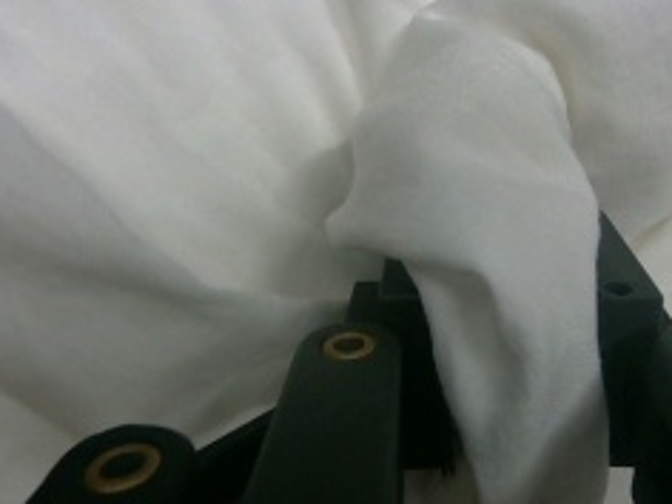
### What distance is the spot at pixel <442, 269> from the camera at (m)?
about 0.079 meters

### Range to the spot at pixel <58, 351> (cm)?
about 11.2 centimeters

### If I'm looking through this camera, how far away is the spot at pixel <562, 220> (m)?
about 0.078 meters

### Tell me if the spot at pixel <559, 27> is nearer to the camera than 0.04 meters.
nope

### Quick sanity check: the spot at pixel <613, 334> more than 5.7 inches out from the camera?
nope

